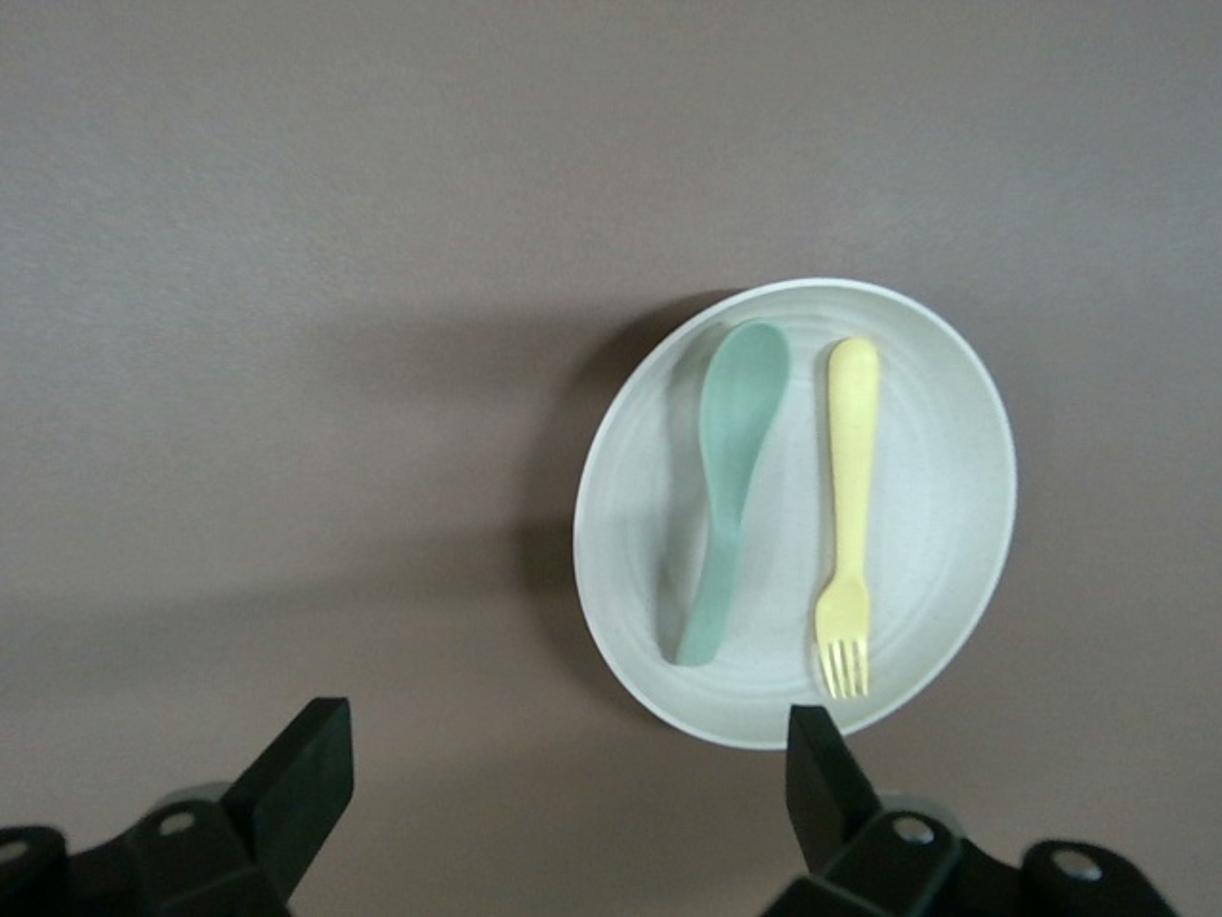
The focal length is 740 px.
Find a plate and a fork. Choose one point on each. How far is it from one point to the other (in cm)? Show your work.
Plate: pixel (944, 449), depth ~ 33.5 cm
Fork: pixel (842, 606), depth ~ 33.5 cm
Gap in the image plane ~ 8.5 cm
Depth gap = 33.5 - 33.5 = 0.0 cm
Straight-line distance = sqrt(gap in the image plane**2 + depth gap**2) = sqrt(8.5**2 + 0.0**2) = 8.5 cm
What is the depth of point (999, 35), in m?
0.311
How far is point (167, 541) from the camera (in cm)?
26.2
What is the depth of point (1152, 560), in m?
0.389
